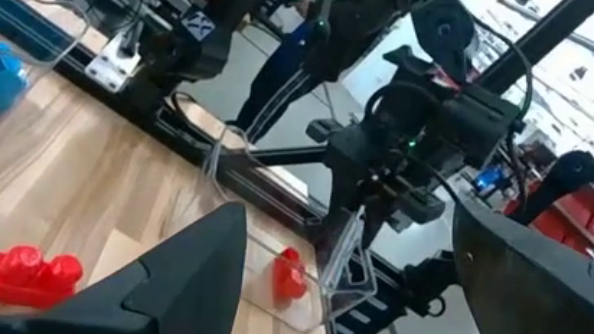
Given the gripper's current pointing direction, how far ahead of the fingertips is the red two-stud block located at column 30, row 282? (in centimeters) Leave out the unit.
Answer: 20.5
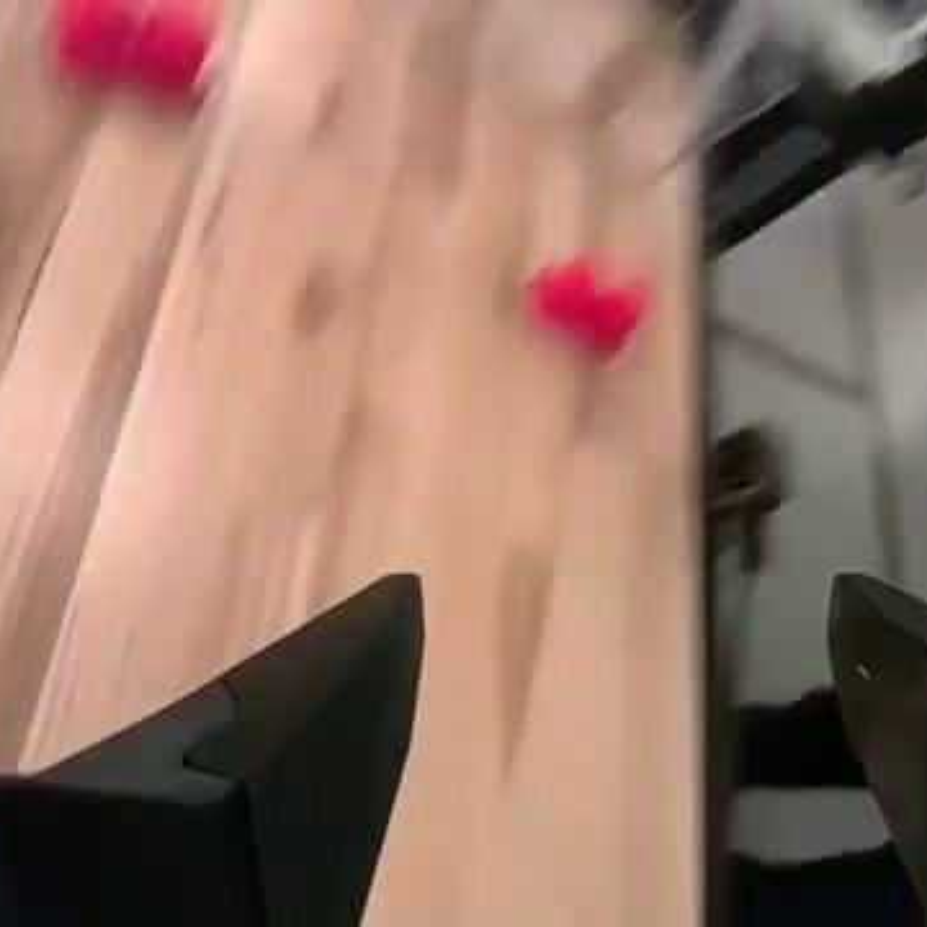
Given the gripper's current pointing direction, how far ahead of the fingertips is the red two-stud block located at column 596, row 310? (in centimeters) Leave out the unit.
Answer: 39.0
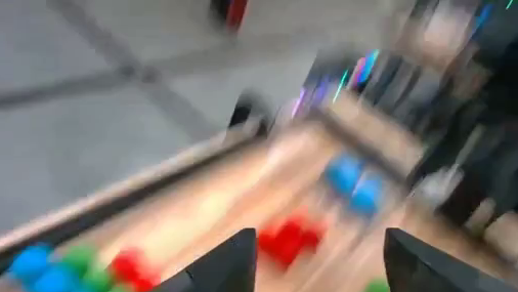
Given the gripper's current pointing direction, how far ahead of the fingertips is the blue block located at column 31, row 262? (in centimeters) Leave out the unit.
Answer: 16.6
